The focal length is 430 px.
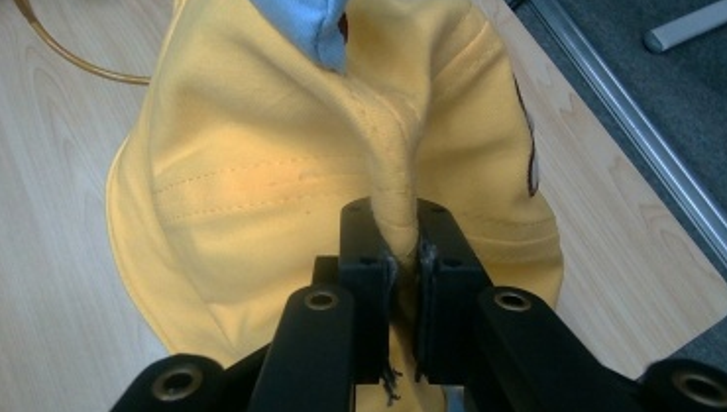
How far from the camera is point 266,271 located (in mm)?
129

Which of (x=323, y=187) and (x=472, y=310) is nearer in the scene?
(x=472, y=310)

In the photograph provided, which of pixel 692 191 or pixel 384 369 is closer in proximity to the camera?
pixel 384 369

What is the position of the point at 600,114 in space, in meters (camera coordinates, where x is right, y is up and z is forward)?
(0.640, 0.247, 1.179)

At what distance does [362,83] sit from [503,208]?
8.0 cm

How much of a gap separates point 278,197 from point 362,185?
0.03 meters

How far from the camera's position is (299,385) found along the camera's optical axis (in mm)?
54

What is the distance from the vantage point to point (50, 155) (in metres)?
0.39

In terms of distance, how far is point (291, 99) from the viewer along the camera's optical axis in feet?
0.38

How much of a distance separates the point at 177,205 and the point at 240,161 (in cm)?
2.8

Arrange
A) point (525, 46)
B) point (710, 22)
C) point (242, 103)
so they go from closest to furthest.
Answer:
point (242, 103) → point (525, 46) → point (710, 22)

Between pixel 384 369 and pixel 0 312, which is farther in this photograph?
pixel 0 312

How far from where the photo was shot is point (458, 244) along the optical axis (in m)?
0.09

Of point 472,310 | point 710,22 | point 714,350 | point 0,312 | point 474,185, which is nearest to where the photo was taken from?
point 472,310

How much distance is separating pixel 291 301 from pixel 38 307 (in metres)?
0.38

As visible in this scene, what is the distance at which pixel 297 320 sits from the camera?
2.65 inches

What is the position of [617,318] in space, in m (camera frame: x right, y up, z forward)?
(0.227, -0.101, 0.385)

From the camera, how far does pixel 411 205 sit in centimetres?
9.2

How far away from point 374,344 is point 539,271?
104 millimetres

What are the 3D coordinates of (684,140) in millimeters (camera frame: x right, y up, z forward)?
(866, 177, 1179)

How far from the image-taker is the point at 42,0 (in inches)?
17.11

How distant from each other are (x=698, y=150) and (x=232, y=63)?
1.42 metres

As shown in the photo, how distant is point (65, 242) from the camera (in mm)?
361
